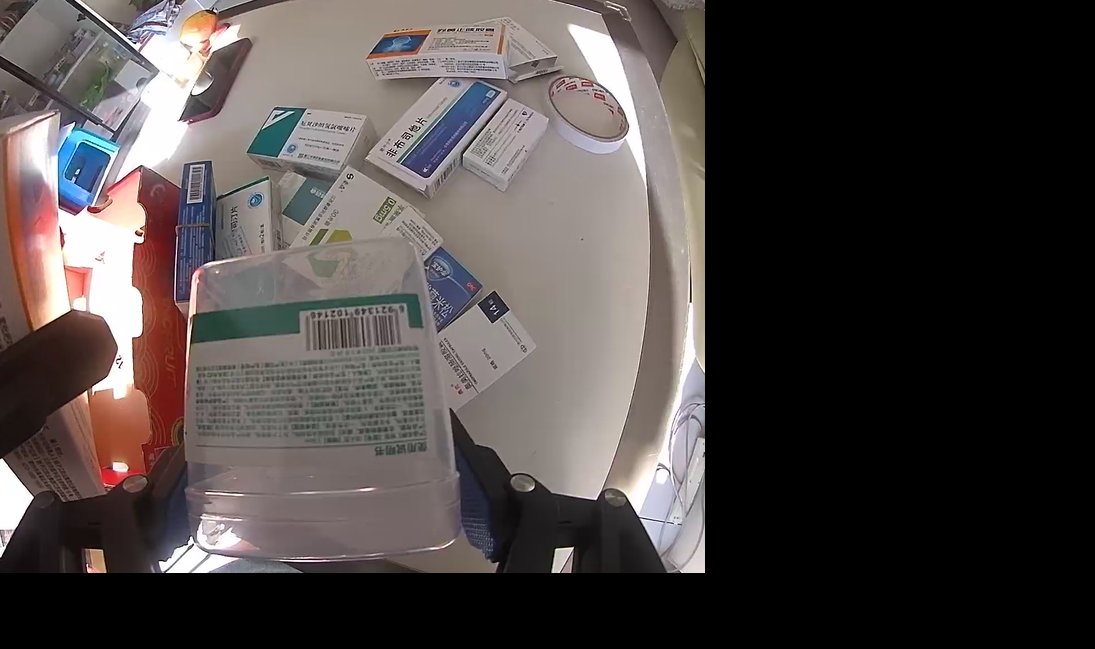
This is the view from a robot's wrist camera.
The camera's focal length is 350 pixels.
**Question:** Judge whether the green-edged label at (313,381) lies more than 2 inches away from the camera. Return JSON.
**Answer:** {"answer": true}

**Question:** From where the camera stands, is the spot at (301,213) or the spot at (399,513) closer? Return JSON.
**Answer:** {"answer": "spot at (399,513)"}

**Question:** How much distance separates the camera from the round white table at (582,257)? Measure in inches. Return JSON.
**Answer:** {"answer_in": 9.6}

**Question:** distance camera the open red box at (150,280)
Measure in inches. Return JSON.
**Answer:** {"answer_in": 11.0}

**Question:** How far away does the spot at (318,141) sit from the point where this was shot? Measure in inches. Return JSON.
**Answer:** {"answer_in": 12.4}

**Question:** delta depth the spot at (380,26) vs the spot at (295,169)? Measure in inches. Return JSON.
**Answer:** {"answer_in": 2.7}

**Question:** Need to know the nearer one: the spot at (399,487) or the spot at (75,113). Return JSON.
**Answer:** {"answer": "spot at (399,487)"}

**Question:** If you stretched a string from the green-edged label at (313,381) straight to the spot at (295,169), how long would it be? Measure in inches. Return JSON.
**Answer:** {"answer_in": 11.1}

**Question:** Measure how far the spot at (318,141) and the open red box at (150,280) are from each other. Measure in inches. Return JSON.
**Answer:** {"answer_in": 8.0}

